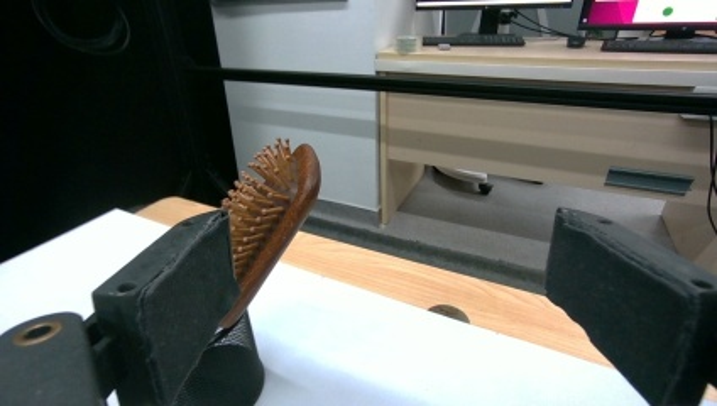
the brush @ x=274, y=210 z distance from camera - 21.2 cm
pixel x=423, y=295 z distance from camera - 43.8 cm
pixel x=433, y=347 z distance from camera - 34.8 cm
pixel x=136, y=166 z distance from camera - 149.0 cm
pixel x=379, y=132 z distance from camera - 147.2 cm
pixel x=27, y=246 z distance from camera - 124.7 cm
